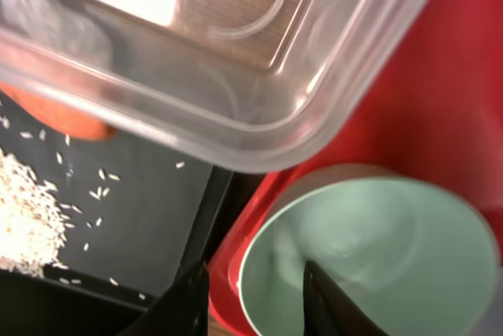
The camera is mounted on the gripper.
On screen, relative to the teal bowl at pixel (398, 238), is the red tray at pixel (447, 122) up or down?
Up
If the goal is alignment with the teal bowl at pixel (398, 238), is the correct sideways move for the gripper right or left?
Right
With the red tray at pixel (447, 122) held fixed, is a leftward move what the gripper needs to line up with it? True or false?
False
